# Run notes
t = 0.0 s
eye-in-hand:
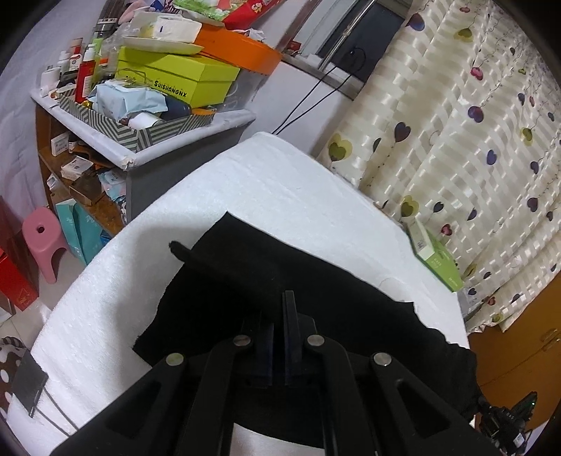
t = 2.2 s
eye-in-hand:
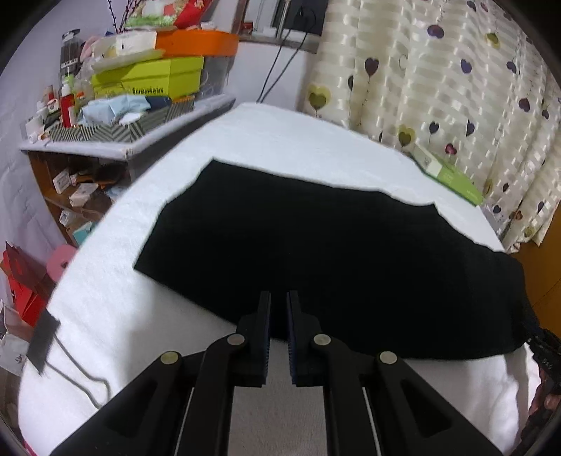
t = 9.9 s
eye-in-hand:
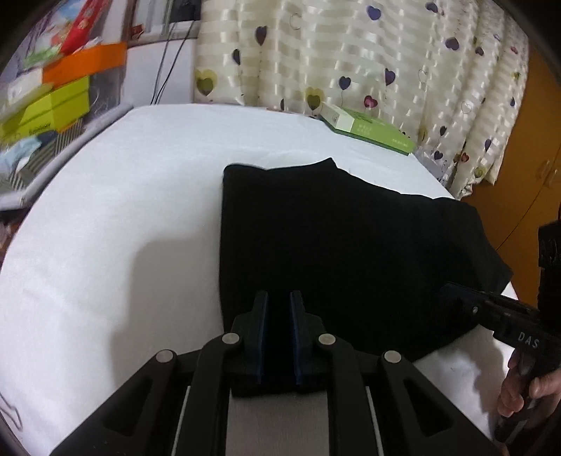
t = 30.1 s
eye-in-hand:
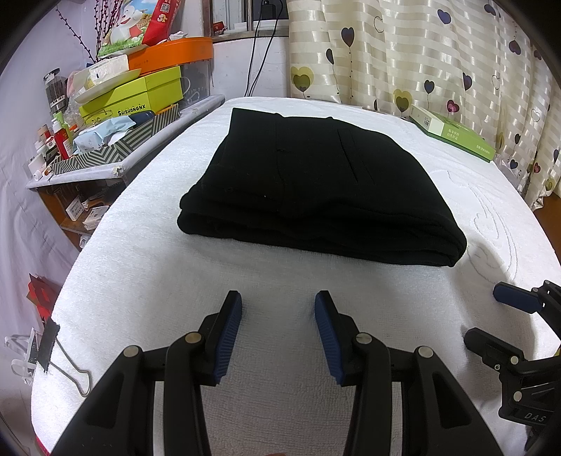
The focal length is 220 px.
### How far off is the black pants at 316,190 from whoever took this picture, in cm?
11.9 centimetres

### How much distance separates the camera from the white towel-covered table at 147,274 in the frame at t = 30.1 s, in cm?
13.1 centimetres

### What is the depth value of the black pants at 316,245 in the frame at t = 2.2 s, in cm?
16.8 centimetres

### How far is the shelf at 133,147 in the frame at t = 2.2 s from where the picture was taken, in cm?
26.0 centimetres

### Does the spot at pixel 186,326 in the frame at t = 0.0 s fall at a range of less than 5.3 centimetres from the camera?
no

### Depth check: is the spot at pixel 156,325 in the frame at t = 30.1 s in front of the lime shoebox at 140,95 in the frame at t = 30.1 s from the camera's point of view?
yes

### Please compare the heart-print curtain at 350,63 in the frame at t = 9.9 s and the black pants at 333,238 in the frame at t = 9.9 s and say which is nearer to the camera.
the black pants

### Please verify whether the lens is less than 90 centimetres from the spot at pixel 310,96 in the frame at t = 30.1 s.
yes

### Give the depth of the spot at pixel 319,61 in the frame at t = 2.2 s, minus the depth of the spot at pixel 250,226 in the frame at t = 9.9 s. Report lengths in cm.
23.0 centimetres

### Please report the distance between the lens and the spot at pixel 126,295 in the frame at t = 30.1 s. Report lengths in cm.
12.0 centimetres

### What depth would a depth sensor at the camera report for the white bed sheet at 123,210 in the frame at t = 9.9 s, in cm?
15.7 centimetres

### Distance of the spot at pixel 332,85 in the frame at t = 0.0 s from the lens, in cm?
48.5 centimetres

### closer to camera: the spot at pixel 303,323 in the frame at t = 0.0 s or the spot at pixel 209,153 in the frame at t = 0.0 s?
the spot at pixel 303,323 in the frame at t = 0.0 s

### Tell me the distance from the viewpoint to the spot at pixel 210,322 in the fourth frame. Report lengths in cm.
9.0 centimetres

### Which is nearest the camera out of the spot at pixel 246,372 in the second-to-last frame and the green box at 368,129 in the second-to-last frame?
the spot at pixel 246,372 in the second-to-last frame

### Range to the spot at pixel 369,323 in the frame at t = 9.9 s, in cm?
12.7 centimetres

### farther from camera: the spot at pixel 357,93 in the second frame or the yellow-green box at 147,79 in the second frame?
the spot at pixel 357,93 in the second frame

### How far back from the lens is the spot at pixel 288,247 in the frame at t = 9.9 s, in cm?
15.3 centimetres

